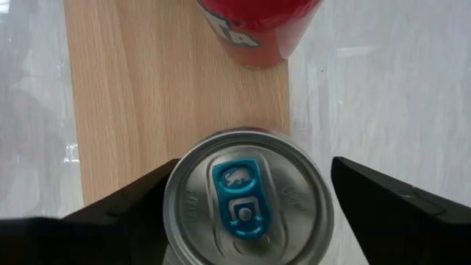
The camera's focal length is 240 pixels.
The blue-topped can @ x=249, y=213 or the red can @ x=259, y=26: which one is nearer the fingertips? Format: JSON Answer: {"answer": "blue-topped can"}
